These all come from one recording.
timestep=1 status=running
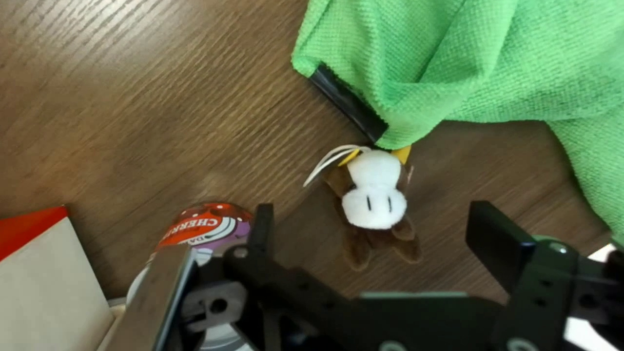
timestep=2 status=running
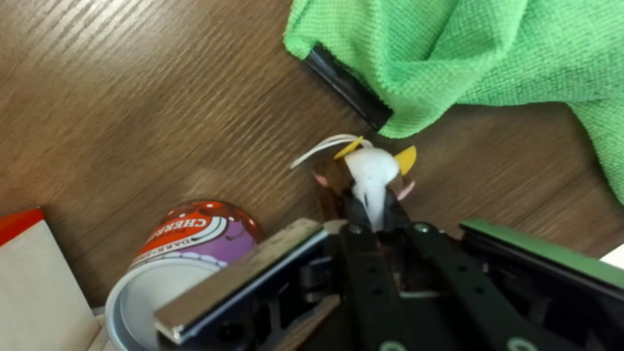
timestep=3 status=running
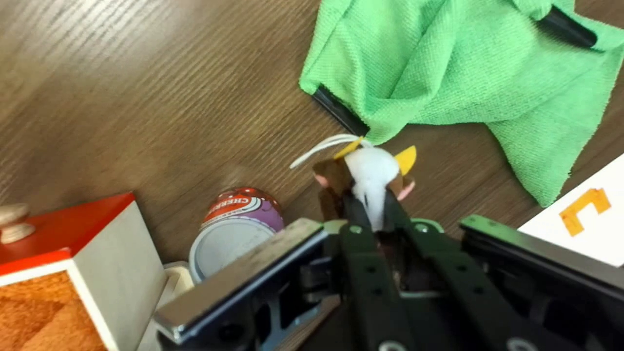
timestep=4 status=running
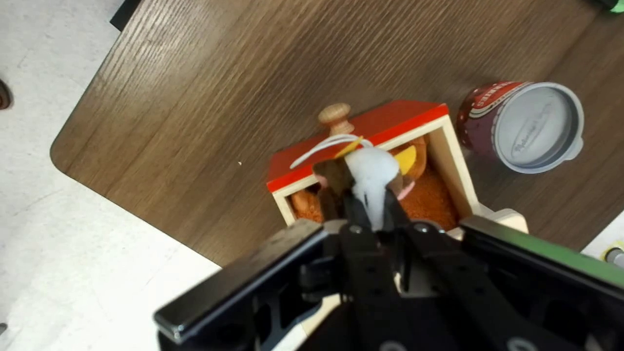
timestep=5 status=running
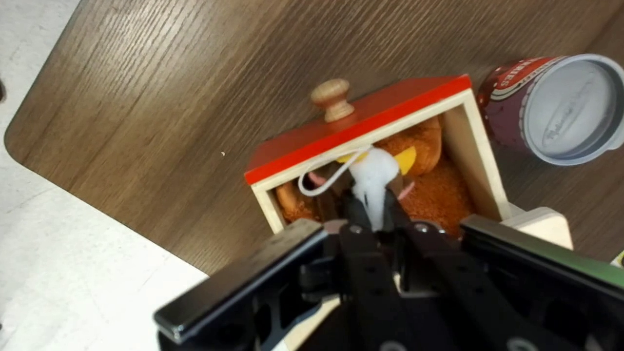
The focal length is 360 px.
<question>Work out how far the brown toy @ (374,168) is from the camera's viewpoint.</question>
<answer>167 millimetres.</answer>
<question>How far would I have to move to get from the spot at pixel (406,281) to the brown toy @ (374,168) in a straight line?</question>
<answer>57 millimetres.</answer>
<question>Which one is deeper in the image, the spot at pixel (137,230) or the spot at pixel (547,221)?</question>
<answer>The spot at pixel (137,230).</answer>
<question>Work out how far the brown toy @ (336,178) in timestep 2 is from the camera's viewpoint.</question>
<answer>172 millimetres.</answer>
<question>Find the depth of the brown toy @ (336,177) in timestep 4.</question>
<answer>172 millimetres.</answer>
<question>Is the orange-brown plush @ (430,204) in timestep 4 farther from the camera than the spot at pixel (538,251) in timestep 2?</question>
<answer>Yes.</answer>
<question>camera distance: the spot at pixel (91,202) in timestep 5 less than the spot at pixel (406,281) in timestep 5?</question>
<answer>No.</answer>
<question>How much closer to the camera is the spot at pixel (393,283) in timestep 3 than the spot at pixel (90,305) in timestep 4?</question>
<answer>1019 millimetres.</answer>
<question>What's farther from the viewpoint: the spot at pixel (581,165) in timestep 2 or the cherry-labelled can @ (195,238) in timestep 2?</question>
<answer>The spot at pixel (581,165) in timestep 2.</answer>
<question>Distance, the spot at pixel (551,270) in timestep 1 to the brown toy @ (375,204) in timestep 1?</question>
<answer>97 millimetres.</answer>
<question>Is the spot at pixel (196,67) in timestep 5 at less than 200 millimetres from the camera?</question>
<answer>No.</answer>
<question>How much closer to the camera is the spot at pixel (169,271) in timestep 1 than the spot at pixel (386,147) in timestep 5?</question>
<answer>89 millimetres.</answer>
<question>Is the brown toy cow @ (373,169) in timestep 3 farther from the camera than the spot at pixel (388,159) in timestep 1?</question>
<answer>No.</answer>
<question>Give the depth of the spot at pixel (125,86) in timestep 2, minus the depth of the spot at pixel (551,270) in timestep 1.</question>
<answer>82 millimetres.</answer>
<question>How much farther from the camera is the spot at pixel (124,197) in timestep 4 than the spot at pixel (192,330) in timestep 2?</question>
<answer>233 millimetres.</answer>
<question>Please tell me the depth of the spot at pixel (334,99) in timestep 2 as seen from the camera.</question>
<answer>185 millimetres.</answer>
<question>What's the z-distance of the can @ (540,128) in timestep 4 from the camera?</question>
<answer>262 millimetres.</answer>
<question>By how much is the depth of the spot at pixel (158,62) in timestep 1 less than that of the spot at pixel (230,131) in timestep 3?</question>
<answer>84 millimetres.</answer>
